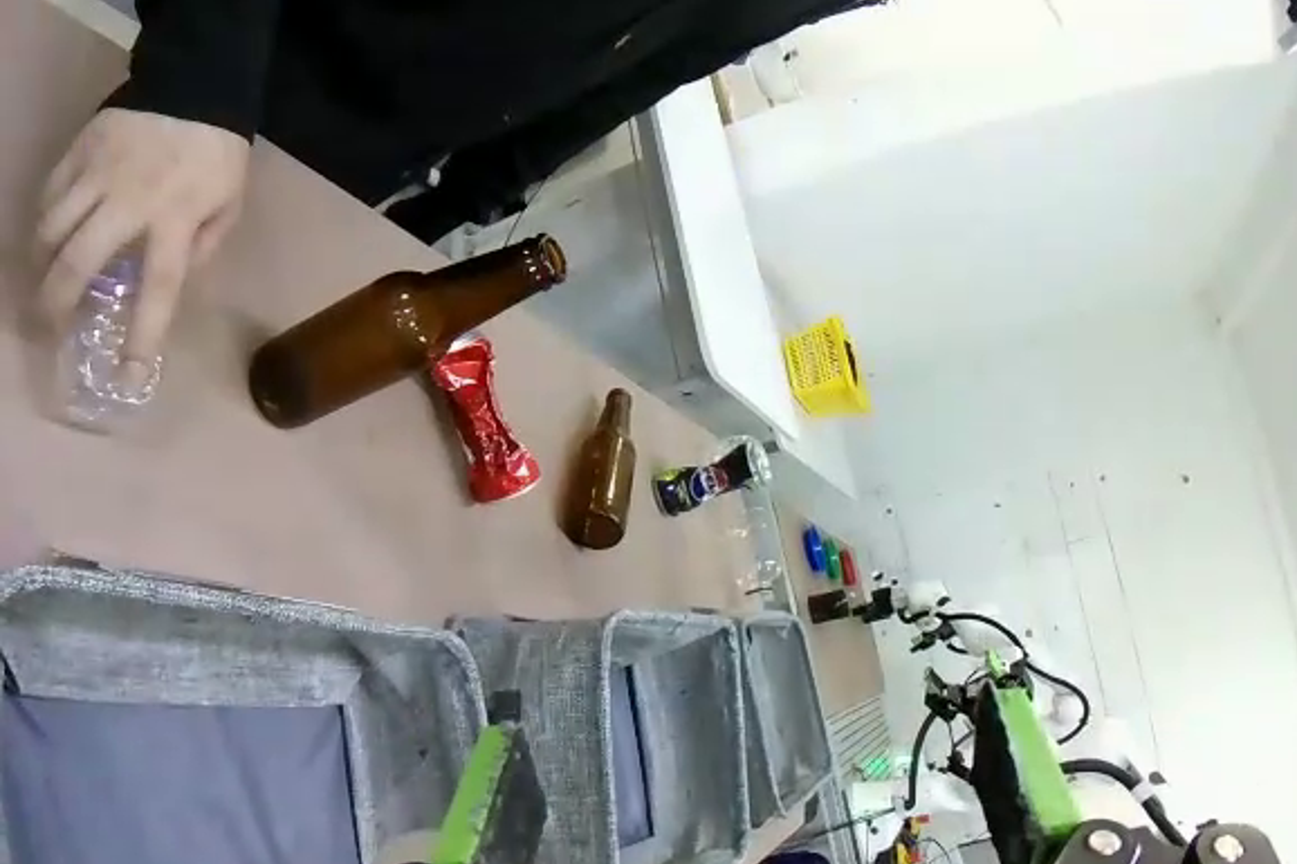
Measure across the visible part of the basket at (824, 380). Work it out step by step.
Physical span ≈ 28.9 cm
Opposite edges: (809, 328), (837, 414)
Span in pixels = √((837 - 809)² + (414 - 328)²) = 90 px
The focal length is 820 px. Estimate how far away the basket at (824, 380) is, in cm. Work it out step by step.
Distance from the camera = focal length × physical span / span in pixels = 820 × 28.9 / 90 = 263.3 cm
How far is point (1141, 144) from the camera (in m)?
2.102
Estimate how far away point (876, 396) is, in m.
3.889
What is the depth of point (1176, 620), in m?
3.260
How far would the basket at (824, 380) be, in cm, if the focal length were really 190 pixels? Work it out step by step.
Distance from the camera = focal length × physical span / span in pixels = 190 × 28.9 / 90 = 61.0 cm
